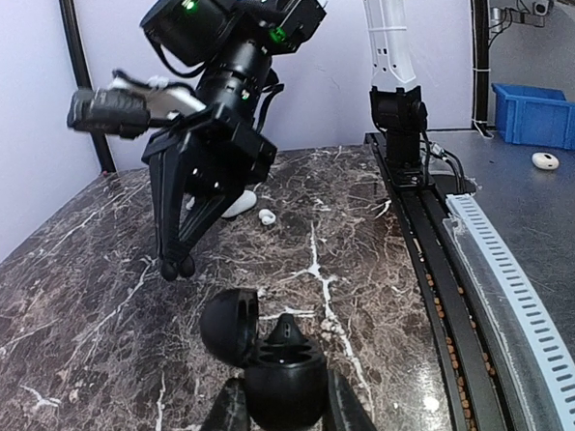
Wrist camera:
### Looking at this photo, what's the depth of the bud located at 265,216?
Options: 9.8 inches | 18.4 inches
18.4 inches

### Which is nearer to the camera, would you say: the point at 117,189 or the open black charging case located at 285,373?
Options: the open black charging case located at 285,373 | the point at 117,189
the open black charging case located at 285,373

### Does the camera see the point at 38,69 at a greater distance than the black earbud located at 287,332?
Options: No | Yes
Yes

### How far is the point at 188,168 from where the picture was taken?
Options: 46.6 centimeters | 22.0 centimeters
22.0 centimeters

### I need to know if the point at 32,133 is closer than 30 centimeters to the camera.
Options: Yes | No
No

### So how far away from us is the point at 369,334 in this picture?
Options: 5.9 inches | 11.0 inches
11.0 inches

